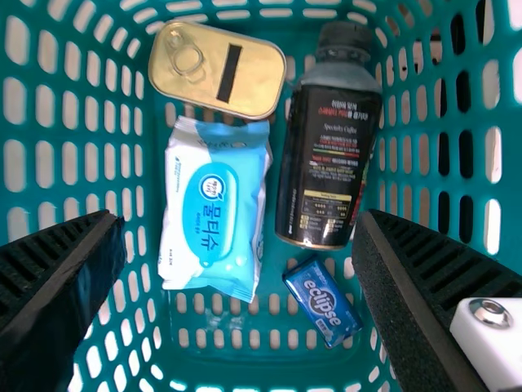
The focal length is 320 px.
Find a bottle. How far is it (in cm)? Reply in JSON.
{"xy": [329, 156], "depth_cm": 22.4}
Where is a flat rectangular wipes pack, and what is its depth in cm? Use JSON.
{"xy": [214, 215], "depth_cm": 24.8}
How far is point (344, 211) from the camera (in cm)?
23.1
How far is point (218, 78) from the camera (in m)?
0.240
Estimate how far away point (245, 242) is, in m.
0.251
